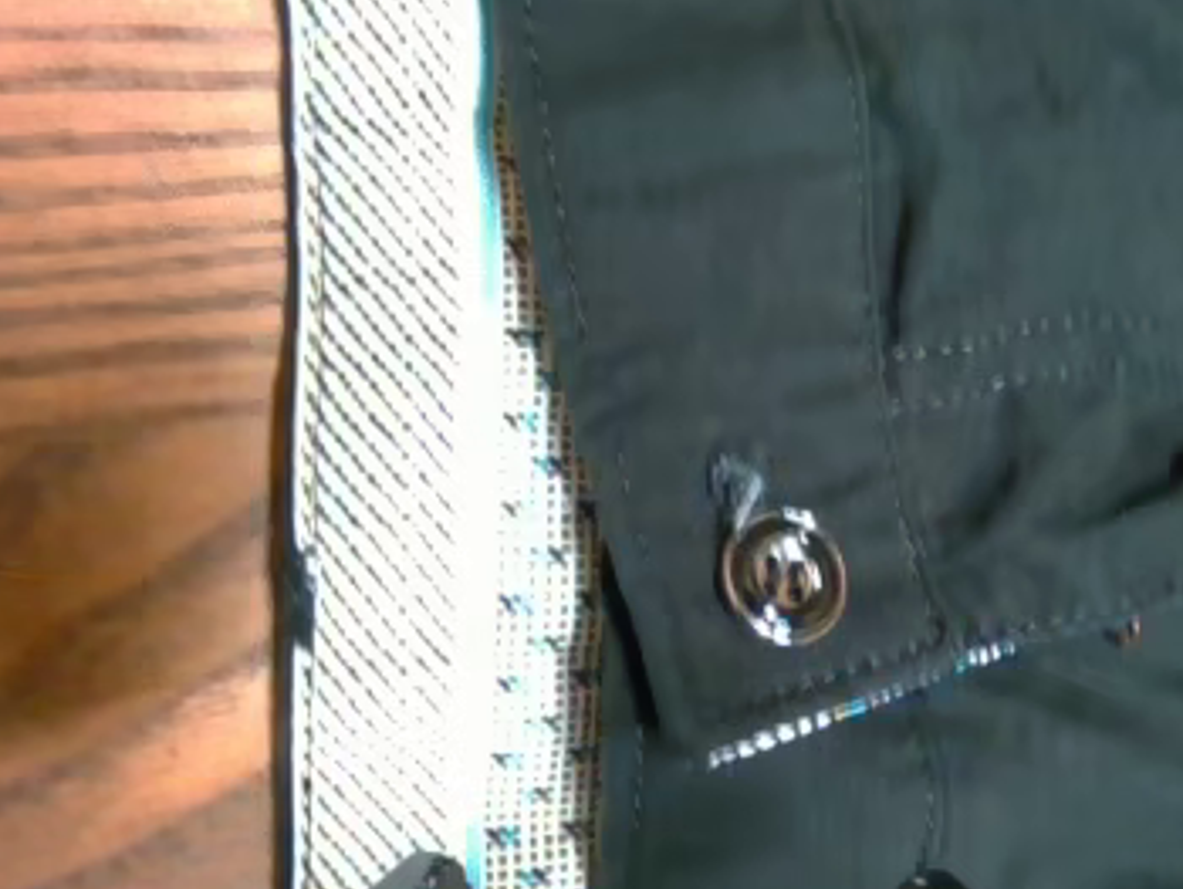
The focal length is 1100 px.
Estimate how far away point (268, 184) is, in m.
0.12
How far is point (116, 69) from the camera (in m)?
0.11
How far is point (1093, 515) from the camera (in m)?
0.15
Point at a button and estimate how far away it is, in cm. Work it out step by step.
Pixel: (785, 572)
Edges: (744, 528), (827, 631)
Size in pixels = √((827 - 744)² + (631 - 528)²) = 132 px
Real size ≈ 1.6 cm
Depth = focal length · real size / size in pixels = 1100 · 1.6 / 132 = 13.3 cm
